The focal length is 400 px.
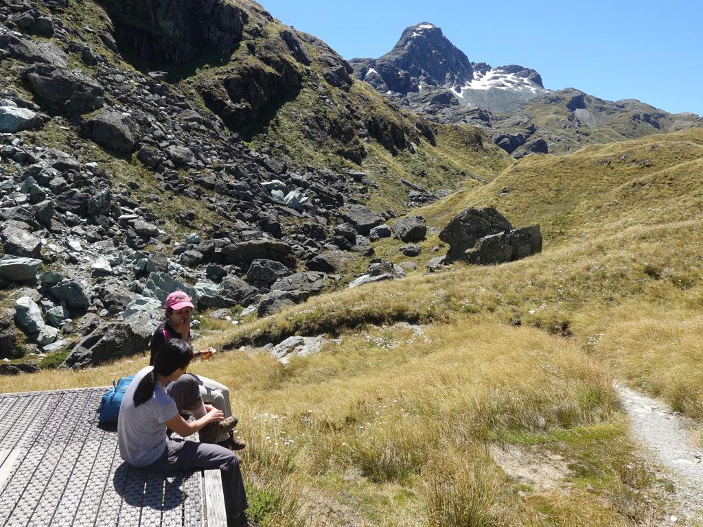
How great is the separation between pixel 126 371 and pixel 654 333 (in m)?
18.9

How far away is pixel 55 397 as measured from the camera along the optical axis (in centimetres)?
675

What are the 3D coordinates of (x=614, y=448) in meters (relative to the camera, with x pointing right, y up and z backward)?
(4.43, -3.12, -6.72)

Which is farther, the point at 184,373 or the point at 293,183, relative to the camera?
the point at 293,183

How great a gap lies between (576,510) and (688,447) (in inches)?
121

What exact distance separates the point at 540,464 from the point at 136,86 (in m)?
66.4

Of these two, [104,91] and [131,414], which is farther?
[104,91]

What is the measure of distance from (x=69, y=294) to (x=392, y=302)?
68.1 ft

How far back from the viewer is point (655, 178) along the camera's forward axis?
4103 cm

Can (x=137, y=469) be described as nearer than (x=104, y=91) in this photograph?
Yes

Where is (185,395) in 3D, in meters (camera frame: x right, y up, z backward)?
(-2.28, -1.82, -5.48)

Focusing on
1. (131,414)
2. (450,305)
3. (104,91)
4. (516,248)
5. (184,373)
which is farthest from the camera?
(104,91)

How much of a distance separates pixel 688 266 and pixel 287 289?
26.0m

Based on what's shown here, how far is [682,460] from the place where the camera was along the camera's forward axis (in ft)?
20.7

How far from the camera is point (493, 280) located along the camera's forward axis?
2080 centimetres

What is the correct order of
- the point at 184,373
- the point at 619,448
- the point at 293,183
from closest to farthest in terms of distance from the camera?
1. the point at 184,373
2. the point at 619,448
3. the point at 293,183

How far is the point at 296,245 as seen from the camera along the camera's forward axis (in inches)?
1745

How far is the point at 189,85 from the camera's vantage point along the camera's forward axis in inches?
2773

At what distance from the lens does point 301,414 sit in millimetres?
9242

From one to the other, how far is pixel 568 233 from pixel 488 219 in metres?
8.98

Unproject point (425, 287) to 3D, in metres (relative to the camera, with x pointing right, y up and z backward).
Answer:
(3.91, -1.29, -21.11)

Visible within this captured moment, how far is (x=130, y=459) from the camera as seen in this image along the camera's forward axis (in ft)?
15.2

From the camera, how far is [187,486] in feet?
14.4
